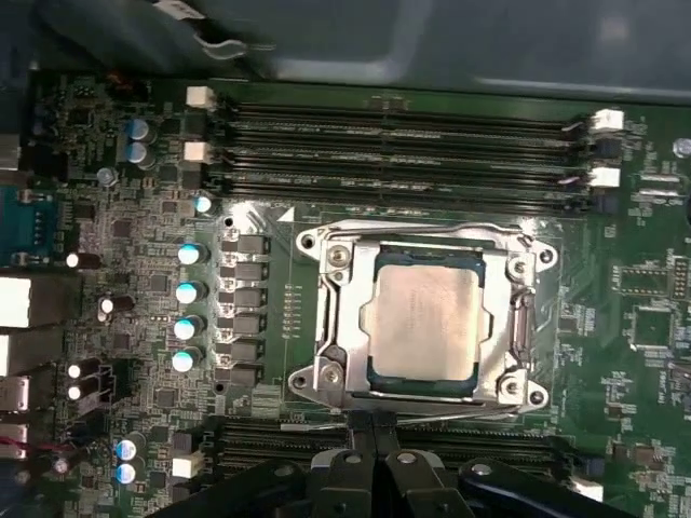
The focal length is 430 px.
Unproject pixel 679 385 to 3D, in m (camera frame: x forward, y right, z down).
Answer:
(0.170, 0.135, 0.049)

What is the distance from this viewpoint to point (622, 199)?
0.169 meters

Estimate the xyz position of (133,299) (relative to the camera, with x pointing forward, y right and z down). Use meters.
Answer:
(0.171, -0.084, 0.014)

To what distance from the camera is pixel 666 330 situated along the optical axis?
0.169 metres

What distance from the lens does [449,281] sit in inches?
6.37

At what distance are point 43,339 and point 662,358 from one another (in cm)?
24.1

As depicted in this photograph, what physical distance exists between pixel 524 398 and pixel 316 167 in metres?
0.121

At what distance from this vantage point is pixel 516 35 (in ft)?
0.425

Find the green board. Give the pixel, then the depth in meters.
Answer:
[120,227], 0.170 meters

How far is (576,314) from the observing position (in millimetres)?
169

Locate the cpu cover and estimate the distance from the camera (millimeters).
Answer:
[336, 313], 166 millimeters

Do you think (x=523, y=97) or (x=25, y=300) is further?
(x=523, y=97)

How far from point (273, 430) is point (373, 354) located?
1.99 inches

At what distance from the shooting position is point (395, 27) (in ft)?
0.438

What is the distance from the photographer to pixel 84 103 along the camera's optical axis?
0.558ft

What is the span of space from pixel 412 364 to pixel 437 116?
96 millimetres

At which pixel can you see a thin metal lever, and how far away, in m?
(458, 417), 0.168 m

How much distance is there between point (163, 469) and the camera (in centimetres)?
17.1
